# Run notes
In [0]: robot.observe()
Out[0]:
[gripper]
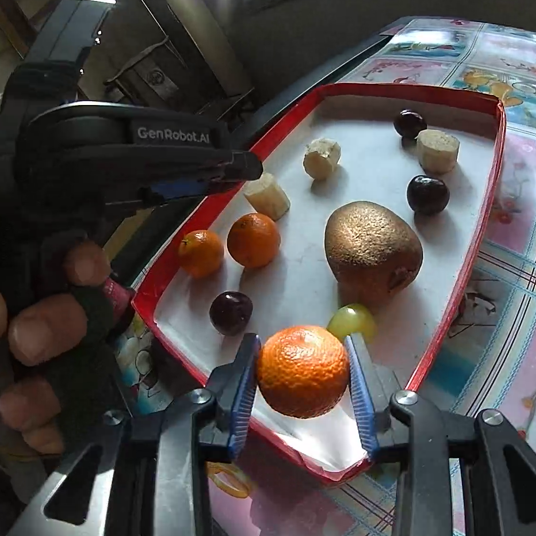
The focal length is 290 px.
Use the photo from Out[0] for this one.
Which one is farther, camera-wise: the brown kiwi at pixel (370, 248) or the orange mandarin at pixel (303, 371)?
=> the brown kiwi
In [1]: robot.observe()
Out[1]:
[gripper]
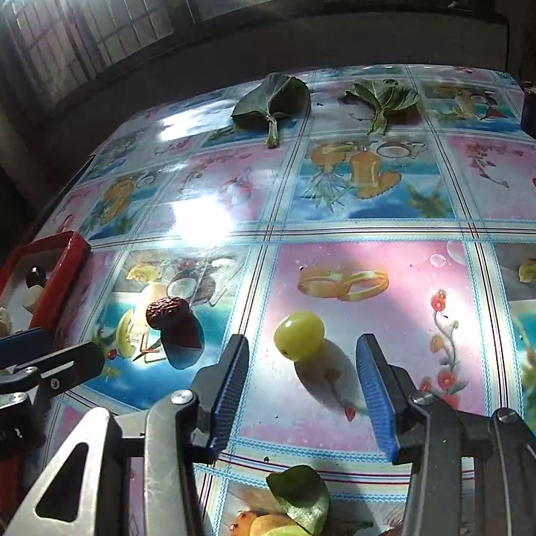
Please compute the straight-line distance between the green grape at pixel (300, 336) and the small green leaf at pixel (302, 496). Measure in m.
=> approximately 0.078 metres
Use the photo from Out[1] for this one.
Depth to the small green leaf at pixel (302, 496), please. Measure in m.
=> approximately 0.103 metres
